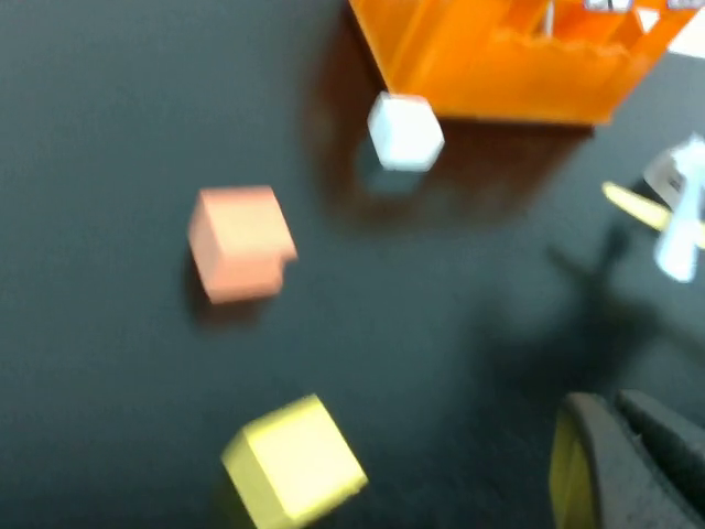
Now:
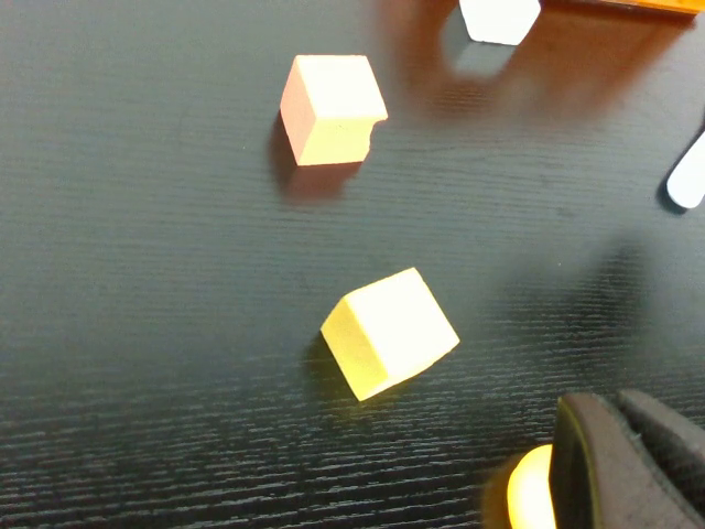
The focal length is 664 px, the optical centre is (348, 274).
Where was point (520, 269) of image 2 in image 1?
[432, 388]
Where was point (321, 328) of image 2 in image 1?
[224, 463]
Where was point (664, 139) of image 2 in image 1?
[568, 249]
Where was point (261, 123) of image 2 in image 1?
[172, 255]
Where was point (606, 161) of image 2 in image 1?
[512, 274]
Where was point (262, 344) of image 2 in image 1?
[165, 488]
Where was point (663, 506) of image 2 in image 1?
on the gripper
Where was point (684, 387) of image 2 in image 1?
hidden
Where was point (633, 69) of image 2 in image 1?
[536, 184]
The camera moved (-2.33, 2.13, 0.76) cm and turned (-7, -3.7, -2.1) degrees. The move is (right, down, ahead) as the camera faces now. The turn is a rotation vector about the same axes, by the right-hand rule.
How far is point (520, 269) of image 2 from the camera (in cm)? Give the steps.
Same point in image 1: (432, 388)
Lens distortion: small
Corrected for the turn = (432, 388) rotated by (7, 3.7, 2.1) degrees = (472, 310)
Parallax in x = 472 − 520 = -48 px
Pixels from centre = 472 − 348 = 124 px
Depth = (focal length × move right − pixels from centre × move ahead) ÷ parallax = (664 × (-2.33) − 124 × 0.76) ÷ (-48) = (-1547.12 − 94.24) ÷ (-48) = -1641.36 ÷ (-48) = 34.2 cm
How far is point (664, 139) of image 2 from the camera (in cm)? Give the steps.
Same point in image 1: (568, 249)
Lens distortion: small
Corrected for the turn = (568, 249) rotated by (7, 3.7, 2.1) degrees = (622, 175)
Parallax in x = 622 − 664 = -42 px
Pixels from centre = 622 − 348 = 274 px
Depth = (focal length × move right − pixels from centre × move ahead) ÷ parallax = (664 × (-2.33) − 274 × 0.76) ÷ (-42) = (-1547.12 − 208.24) ÷ (-42) = -1755.36 ÷ (-42) = 41.8 cm
